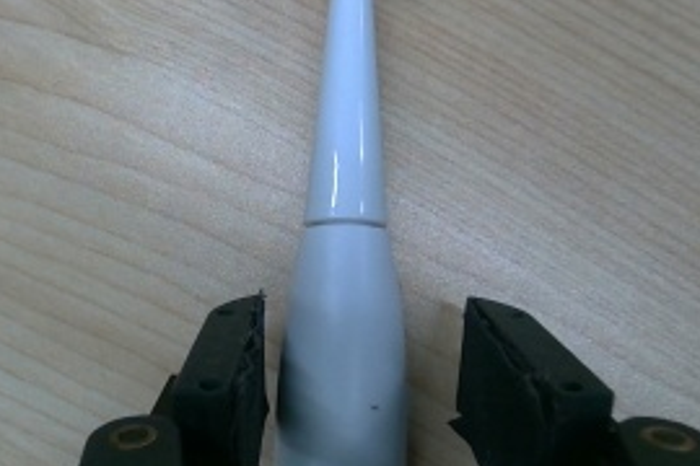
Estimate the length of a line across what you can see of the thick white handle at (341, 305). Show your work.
Actual size ≈ 1.7 cm
Endpoints: (291, 304), (399, 307)
Size in pixels = √((399 − 291)² + (307 − 304)²) = 108 px
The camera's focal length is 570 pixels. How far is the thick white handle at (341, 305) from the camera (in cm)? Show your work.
Distance from the camera = focal length × actual size ÷ size in pixels = 570 × 1.7 ÷ 108 = 9.0 cm
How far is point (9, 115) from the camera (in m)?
0.127
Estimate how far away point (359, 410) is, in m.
0.083
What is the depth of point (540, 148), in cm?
11.5
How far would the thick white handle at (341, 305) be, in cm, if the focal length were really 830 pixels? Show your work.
Distance from the camera = focal length × actual size ÷ size in pixels = 830 × 1.7 ÷ 108 = 13.1 cm
